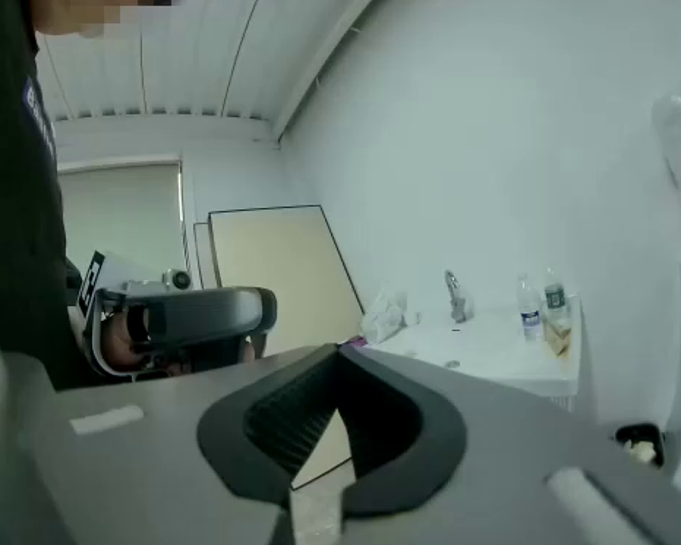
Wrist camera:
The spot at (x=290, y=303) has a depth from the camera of 1.51 m.
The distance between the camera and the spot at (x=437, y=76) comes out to 0.78 m.
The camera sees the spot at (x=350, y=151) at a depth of 1.43 m.
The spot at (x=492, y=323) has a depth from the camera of 0.84 m.
